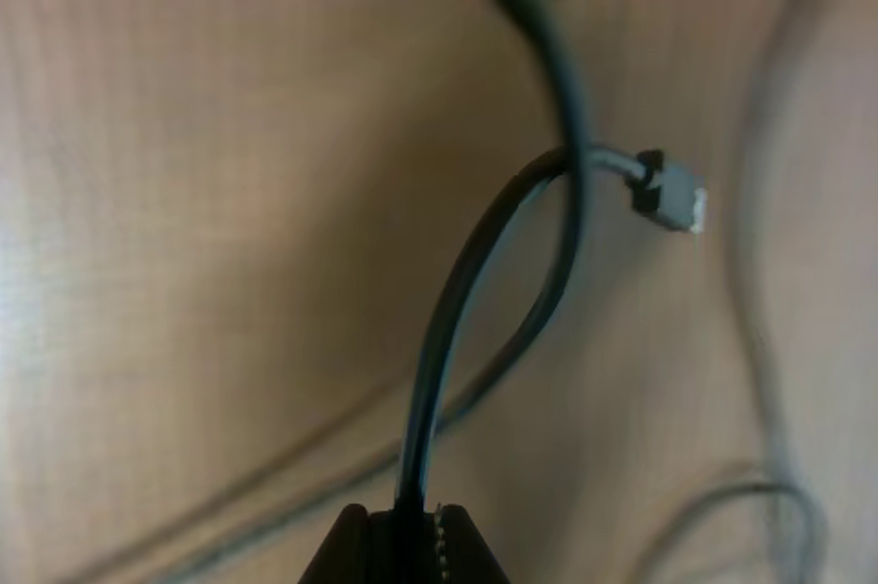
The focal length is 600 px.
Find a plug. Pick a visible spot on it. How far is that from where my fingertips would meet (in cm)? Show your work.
Where the fingertips would meet: at (400, 540), depth ≈ 9.5 cm
Plug: at (667, 190), depth ≈ 19.9 cm
Ahead = object depth - fingertip depth = 19.9 - 9.5 = 10.4 cm
Right of the fingertips ≈ 8.9 cm
Down from the fingertips ≈ -8.1 cm
Total distance = √(ahead² + right² + down²) = √(10.4² + 8.9² + (-8.1)²) = 15.9 cm
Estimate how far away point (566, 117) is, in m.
0.179
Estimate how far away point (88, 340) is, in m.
0.136
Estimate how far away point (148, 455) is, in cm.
14.8
